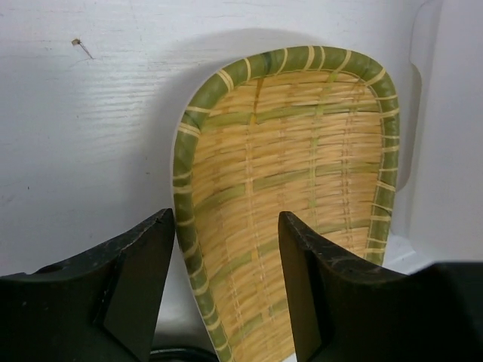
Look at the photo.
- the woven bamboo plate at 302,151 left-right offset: right 4.9 cm
